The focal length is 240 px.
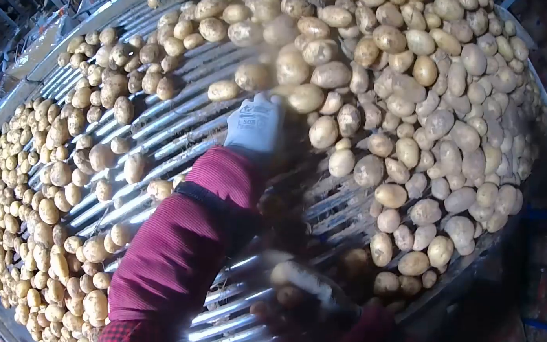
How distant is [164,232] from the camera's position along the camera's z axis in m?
0.233

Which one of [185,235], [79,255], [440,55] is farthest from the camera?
[79,255]

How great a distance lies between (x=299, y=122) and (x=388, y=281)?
0.306m

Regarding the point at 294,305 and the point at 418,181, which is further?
the point at 418,181

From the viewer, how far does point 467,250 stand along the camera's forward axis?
0.329 m

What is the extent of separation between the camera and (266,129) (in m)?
0.327

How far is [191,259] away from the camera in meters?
0.233

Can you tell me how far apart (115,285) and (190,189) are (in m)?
0.145

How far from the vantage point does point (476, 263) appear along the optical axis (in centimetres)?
33.4

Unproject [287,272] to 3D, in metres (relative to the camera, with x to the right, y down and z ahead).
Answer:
(0.018, 0.122, 0.274)

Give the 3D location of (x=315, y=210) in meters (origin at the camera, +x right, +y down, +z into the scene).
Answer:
(0.069, 0.064, 0.388)

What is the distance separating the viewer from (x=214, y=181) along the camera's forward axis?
0.908 ft

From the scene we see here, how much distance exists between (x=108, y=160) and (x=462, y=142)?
0.632 meters

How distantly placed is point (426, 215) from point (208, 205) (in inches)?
13.87

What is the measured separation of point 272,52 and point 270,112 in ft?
0.542

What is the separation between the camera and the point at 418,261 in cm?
33.3

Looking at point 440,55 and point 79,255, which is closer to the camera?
point 440,55

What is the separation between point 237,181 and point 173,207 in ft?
0.264

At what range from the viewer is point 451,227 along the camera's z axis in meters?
0.353

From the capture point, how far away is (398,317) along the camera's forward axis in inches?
13.46

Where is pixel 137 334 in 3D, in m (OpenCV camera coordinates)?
(-0.115, 0.136, 0.145)

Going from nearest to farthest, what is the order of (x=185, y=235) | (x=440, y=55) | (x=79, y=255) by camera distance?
(x=185, y=235) → (x=440, y=55) → (x=79, y=255)
